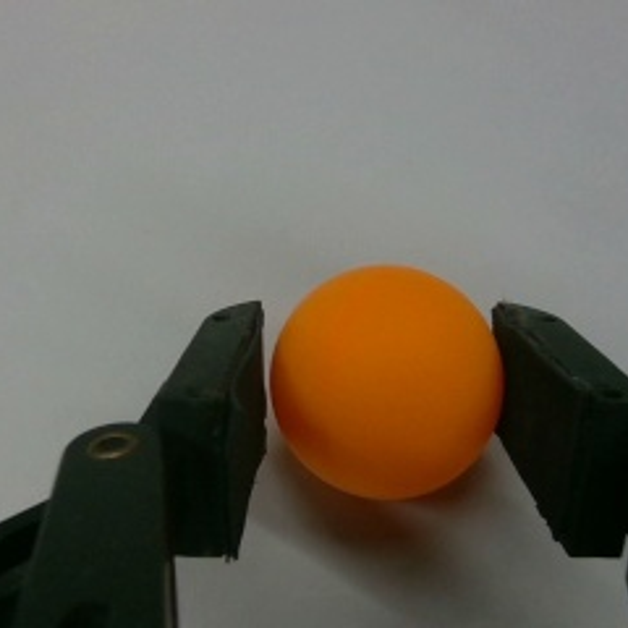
1. Tell me the distance between the camera and the orange ball. Report lengths in inches.
3.2 inches
2. How much is the width of the orange ball (inches)?
1.4 inches
